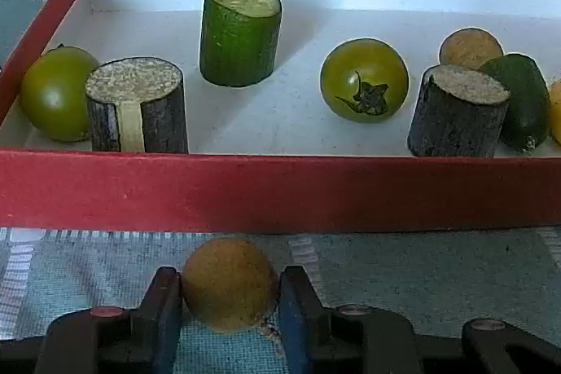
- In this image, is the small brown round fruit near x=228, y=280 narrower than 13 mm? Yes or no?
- No
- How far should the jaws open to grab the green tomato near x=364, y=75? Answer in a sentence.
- The true width of the green tomato near x=364, y=75 is 34 mm.
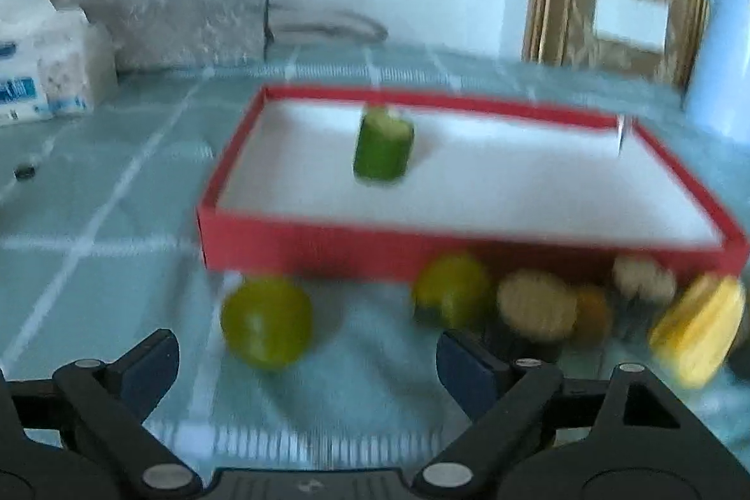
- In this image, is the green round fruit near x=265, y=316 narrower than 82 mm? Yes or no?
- Yes
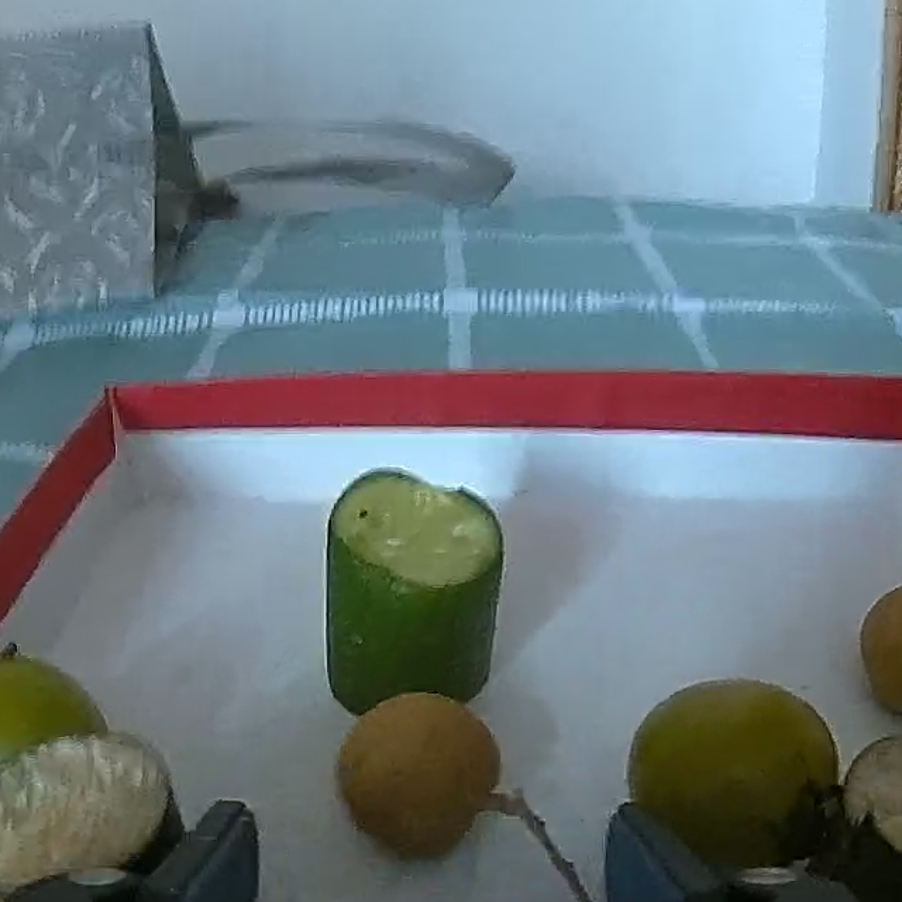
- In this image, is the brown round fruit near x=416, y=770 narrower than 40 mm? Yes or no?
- Yes
